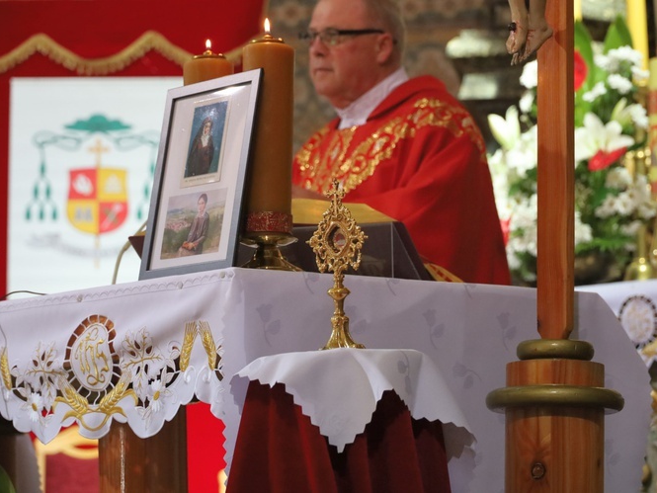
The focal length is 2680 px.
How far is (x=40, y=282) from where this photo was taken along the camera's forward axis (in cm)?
1174

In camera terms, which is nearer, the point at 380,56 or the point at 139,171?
the point at 380,56

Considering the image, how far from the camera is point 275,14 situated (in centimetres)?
1162

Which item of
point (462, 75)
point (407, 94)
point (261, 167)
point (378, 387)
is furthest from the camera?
point (462, 75)

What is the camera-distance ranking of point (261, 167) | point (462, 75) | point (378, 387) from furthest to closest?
point (462, 75) → point (261, 167) → point (378, 387)

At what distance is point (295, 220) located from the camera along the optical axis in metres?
5.12

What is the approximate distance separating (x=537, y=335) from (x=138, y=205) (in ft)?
23.4

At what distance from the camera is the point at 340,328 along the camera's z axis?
3.98 metres

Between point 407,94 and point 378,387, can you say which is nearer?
point 378,387

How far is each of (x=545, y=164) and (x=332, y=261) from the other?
472 mm

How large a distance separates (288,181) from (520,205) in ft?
14.1

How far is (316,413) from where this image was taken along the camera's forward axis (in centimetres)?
373

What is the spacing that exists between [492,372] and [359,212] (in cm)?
45

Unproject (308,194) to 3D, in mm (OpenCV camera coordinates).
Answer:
(-43, -114, 5820)

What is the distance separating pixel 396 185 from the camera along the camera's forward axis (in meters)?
7.87

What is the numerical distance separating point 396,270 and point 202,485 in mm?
6045

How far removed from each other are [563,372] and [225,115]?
770 mm

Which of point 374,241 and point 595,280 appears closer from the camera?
point 374,241

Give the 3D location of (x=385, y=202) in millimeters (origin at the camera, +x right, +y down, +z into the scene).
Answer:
(152, -118, 7113)

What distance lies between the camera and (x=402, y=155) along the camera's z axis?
798 cm

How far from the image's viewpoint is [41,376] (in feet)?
14.8

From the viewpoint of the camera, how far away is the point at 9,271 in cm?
1174

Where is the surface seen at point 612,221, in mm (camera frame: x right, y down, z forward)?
(886, -77, 8365)
